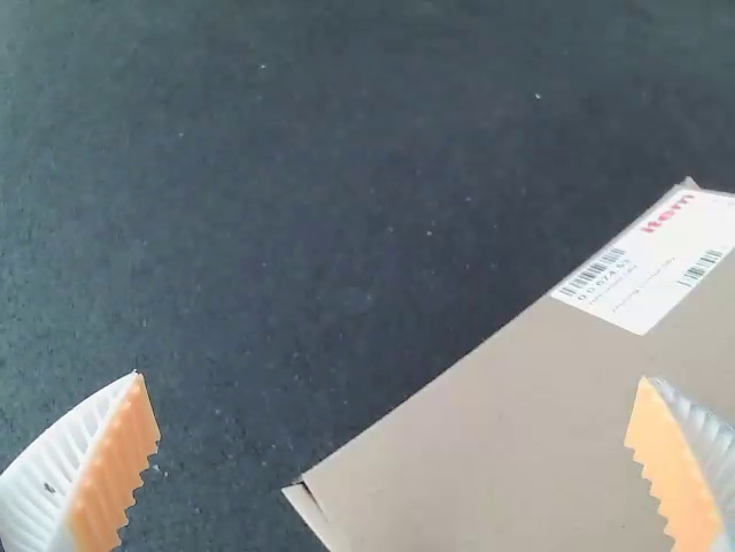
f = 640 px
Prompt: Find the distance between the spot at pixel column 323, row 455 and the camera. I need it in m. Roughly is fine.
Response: 0.26 m or so.

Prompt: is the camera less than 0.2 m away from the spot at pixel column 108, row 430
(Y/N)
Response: Y

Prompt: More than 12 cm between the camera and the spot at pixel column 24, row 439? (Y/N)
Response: Y

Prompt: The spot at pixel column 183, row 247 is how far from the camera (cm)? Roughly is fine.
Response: Roughly 30 cm from the viewpoint.

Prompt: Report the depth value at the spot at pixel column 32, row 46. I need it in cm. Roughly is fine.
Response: 35 cm from the camera.

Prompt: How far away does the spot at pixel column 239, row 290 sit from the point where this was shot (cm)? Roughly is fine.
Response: Maybe 29 cm.

